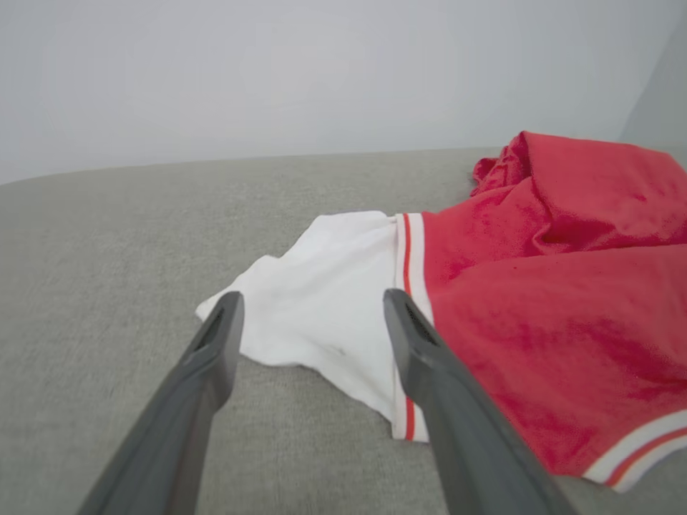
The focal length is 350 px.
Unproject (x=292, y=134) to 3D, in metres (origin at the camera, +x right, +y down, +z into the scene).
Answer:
(-0.075, -0.182, 0.508)

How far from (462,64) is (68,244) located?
1.751 ft

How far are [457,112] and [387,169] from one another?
11.01 inches

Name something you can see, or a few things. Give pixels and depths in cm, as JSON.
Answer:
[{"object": "pale wall", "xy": [217, 71], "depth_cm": 43.2}]

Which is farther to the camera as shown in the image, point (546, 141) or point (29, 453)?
point (546, 141)

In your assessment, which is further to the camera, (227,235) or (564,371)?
(227,235)

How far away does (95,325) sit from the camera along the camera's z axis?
0.20m

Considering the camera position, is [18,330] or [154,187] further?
[154,187]

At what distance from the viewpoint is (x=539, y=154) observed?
27.7 cm

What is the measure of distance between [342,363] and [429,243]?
100 millimetres

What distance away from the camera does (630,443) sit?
165 mm

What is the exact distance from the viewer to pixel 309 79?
467 millimetres

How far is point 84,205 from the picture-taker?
0.30 m

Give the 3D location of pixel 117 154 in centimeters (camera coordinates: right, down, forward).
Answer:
(-31.6, -14.5, 46.2)

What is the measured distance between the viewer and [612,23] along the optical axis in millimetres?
523

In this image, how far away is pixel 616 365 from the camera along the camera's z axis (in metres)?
0.18

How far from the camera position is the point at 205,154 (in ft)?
1.62

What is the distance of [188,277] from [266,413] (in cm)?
11.1
